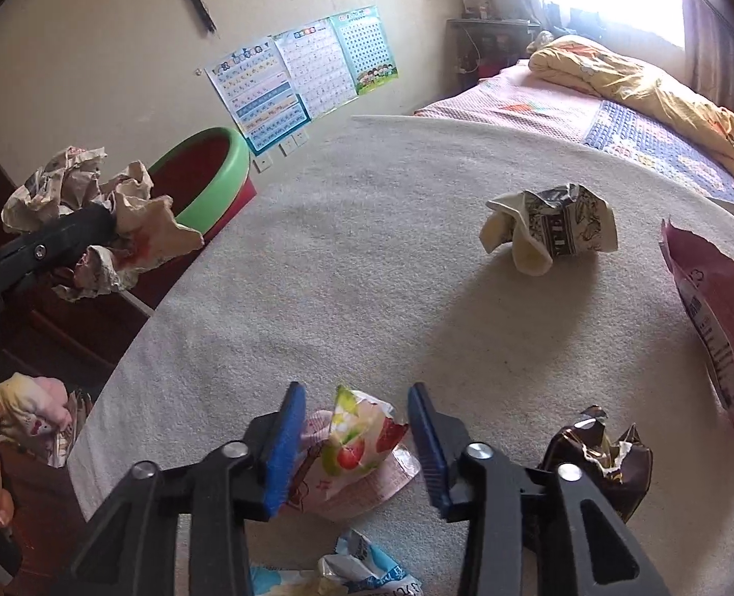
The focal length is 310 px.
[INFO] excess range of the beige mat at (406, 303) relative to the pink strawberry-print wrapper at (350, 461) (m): 0.070
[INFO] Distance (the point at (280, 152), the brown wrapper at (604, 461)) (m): 1.741
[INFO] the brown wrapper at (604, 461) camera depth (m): 0.073
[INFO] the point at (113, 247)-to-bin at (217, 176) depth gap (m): 0.155
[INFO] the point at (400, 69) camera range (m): 1.706
